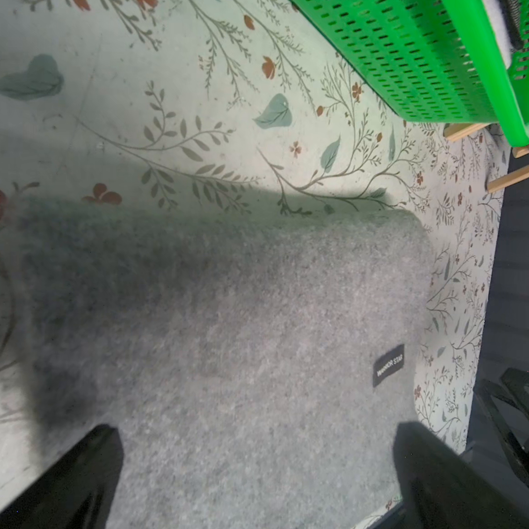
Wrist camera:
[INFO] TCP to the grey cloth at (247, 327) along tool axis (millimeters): 61
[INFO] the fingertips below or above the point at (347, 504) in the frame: above
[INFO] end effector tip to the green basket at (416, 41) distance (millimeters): 216
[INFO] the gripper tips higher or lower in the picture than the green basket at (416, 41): lower
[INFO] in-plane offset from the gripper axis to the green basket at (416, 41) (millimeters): 96 to the right, 116 up
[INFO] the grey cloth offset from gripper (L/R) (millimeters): 4 to the left
